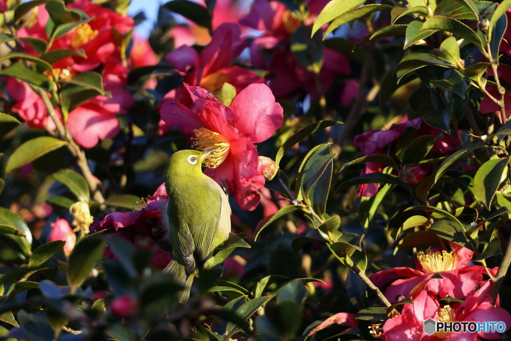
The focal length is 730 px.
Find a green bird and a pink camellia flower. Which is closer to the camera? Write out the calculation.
Green bird: at (193, 216), depth ≈ 55.1 cm
Pink camellia flower: at (230, 135), depth ≈ 47.0 cm
Compare the depths: 47.0 < 55.1
Answer: pink camellia flower
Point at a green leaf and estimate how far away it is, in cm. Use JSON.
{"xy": [375, 179], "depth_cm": 48.8}
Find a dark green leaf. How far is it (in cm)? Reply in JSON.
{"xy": [303, 136], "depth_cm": 46.2}
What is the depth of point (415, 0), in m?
0.462
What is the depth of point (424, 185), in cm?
47.9
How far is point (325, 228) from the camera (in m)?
0.450
